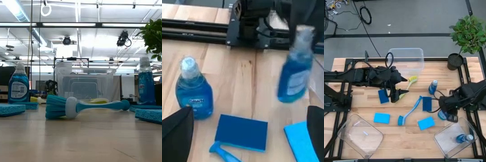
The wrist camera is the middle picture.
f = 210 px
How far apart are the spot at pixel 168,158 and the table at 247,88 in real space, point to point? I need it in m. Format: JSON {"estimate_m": 0.46}
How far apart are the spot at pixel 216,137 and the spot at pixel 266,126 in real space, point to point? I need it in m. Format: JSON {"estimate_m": 0.11}
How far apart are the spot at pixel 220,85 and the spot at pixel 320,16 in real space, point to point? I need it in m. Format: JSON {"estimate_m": 0.32}
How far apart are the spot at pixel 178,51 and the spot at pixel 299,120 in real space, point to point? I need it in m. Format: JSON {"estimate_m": 0.38}
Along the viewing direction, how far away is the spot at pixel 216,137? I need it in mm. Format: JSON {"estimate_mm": 435}
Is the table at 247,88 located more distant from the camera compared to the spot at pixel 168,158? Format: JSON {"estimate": true}
